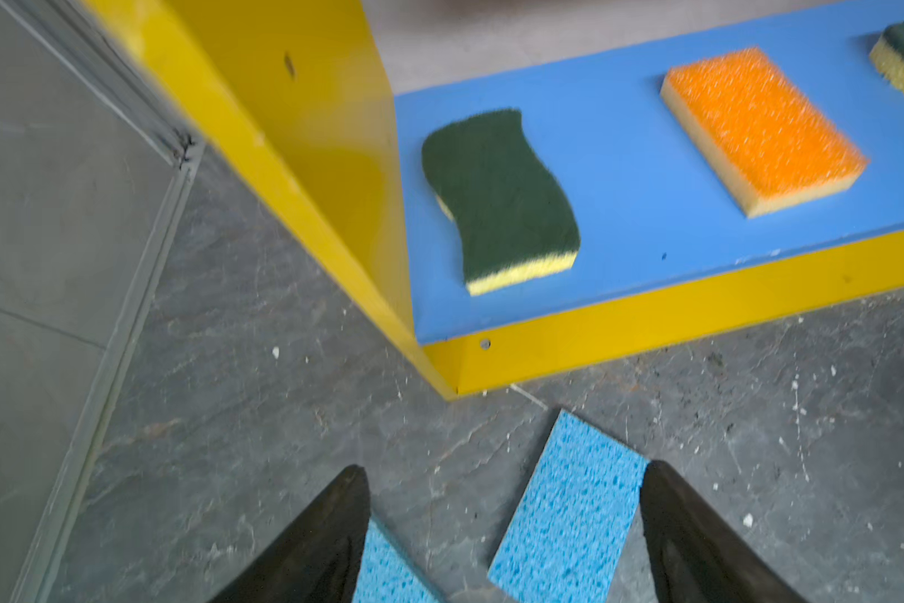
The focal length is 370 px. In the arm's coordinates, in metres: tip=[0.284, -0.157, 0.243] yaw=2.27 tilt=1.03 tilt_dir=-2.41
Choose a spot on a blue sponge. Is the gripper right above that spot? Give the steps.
Blue sponge: at (563, 542)
Spot straight below the gripper: (520, 516)
Offset right in the image ≈ 0.031 m
Offset up in the image ≈ -0.016 m
Image right, in the arm's axes = (cos(yaw), sin(yaw)) = (cos(2.27), sin(2.27)) = (-0.644, 0.765)
Image up, in the arm's axes = (-sin(yaw), cos(yaw)) = (-0.765, -0.644)
Move = offset right × image right + offset up × image up = 0.031 × (-0.644, 0.765) + (-0.016) × (-0.765, -0.644) = (-0.008, 0.034) m
Target = tip + move = (0.284, -0.157) + (-0.008, 0.034) = (0.276, -0.123) m
Distance to move = √((-0.008)² + 0.034²) = 0.035 m
Lined up (within 0.02 m)? 0.035 ≥ 0.02, so no
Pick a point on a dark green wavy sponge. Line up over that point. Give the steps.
Dark green wavy sponge: at (503, 201)
Spot straight below the gripper: (520, 516)
Offset right in the image ≈ -0.002 m
Offset up in the image ≈ 0.143 m
Image right, in the arm's axes = (cos(yaw), sin(yaw)) = (cos(2.27), sin(2.27)) = (-0.644, 0.765)
Image up, in the arm's axes = (-sin(yaw), cos(yaw)) = (-0.765, -0.644)
Move = offset right × image right + offset up × image up = -0.002 × (-0.644, 0.765) + 0.143 × (-0.765, -0.644) = (-0.108, -0.094) m
Target = tip + move = (0.284, -0.157) + (-0.108, -0.094) = (0.176, -0.251) m
Distance to move = √((-0.108)² + (-0.094)²) = 0.143 m
Lined up to begin with (within 0.02 m)? 0.143 ≥ 0.02, so no
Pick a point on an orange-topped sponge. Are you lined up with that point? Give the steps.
Orange-topped sponge: at (775, 149)
Spot straight below the gripper: (520, 516)
Offset right in the image ≈ 0.162 m
Offset up in the image ≈ 0.172 m
Image right, in the arm's axes = (cos(yaw), sin(yaw)) = (cos(2.27), sin(2.27)) = (-0.644, 0.765)
Image up, in the arm's axes = (-sin(yaw), cos(yaw)) = (-0.765, -0.644)
Move = offset right × image right + offset up × image up = 0.162 × (-0.644, 0.765) + 0.172 × (-0.765, -0.644) = (-0.236, 0.013) m
Target = tip + move = (0.284, -0.157) + (-0.236, 0.013) = (0.048, -0.144) m
Distance to move = √((-0.236)² + 0.013²) = 0.236 m
Lined up (within 0.02 m)? 0.236 ≥ 0.02, so no
